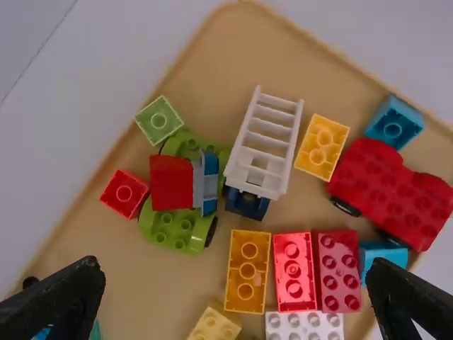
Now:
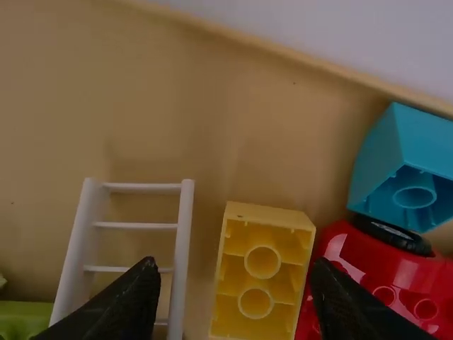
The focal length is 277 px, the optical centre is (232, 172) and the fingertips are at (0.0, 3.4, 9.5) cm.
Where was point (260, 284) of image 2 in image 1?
[321, 149]
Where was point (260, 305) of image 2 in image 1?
[318, 159]
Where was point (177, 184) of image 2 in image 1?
[294, 101]
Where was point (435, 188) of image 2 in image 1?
[401, 126]
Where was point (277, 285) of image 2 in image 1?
[328, 152]
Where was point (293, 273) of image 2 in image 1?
[335, 148]
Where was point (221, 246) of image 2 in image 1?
[309, 126]
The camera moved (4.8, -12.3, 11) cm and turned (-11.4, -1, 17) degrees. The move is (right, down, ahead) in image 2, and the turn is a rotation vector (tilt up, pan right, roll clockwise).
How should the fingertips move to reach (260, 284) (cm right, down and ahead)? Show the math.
Same point in image 1: (321, 149)
Lens distortion: small
Without the rotation = (321, 149) rotated by (11.4, 1, -17) degrees = (311, 65)
Disparity in y = 65 - 284 = -219 px
Pixels from centre = 65 - 172 = -107 px
Depth = (focal length * move down - pixels from centre * move ahead) / disparity = (277 * (-12.3) - (-107) * 11) / (-219) = (-3407.1 - (-1177)) / (-219) = -2230.1 / (-219) = 10.2 cm
Right of the camera = (x - centre x) * depth / focal length = (260 - 232) * 10.2 / 277 = 1.0 cm
Down from the camera = (y - centre y) * depth / focal length = (284 - 172) * 10.2 / 277 = 4.1 cm
From the fingertips = (right, down, depth) - fingertips = (1.0, 4.1, 10.2) - (0.0, 3.4, 9.5) = (1.0, 0.7, 0.7) cm
Between the fingers? yes
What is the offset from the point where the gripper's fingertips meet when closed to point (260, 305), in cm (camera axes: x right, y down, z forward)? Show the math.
Same point in image 1: (318, 159)
Lens distortion: small
Without the rotation = (318, 159) rotated by (11.4, 1, -17) degrees = (310, 76)
Disparity in y = 76 - 305 = -229 px
Pixels from centre = 76 - 172 = -96 px
Depth = (focal length * move down - pixels from centre * move ahead) / disparity = (277 * (-12.3) - (-96) * 11) / (-229) = (-3407.1 - (-1056)) / (-229) = -2351.1 / (-229) = 10.3 cm
Right of the camera = (x - centre x) * depth / focal length = (260 - 232) * 10.3 / 277 = 1.0 cm
Down from the camera = (y - centre y) * depth / focal length = (305 - 172) * 10.3 / 277 = 4.9 cm
From the fingertips = (right, down, depth) - fingertips = (1.0, 4.9, 10.3) - (0.0, 3.4, 9.5) = (1.0, 1.5, 0.8) cm
Between the fingers? maybe
